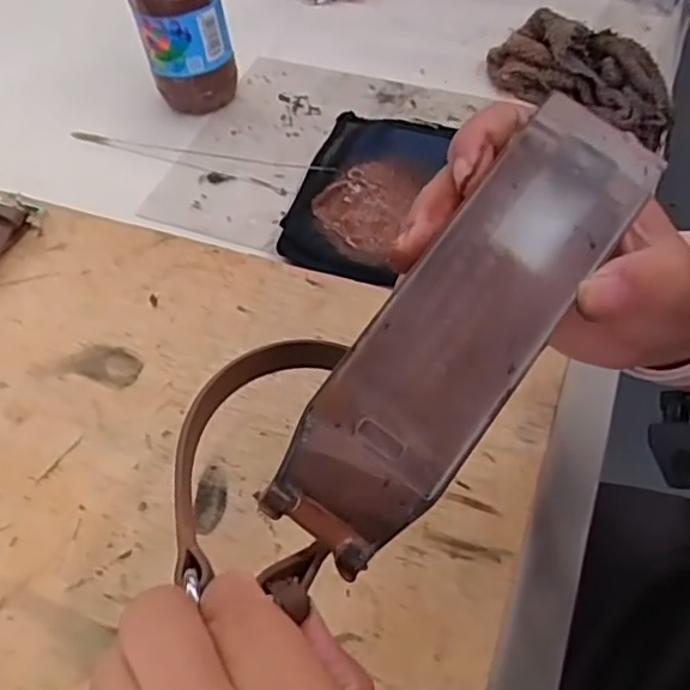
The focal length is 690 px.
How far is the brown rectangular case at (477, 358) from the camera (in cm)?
20.7
